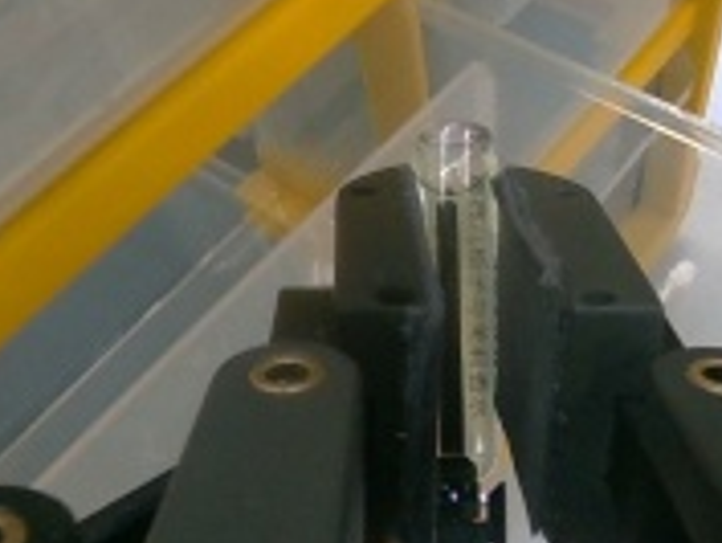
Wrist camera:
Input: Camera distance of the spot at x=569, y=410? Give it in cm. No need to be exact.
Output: about 9 centimetres
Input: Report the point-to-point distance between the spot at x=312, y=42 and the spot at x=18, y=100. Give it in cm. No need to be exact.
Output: about 5 centimetres
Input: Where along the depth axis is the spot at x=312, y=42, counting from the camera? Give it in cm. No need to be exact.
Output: about 14 centimetres
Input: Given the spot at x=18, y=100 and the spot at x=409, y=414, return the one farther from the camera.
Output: the spot at x=18, y=100
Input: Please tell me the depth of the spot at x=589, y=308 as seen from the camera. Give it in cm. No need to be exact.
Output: about 8 centimetres
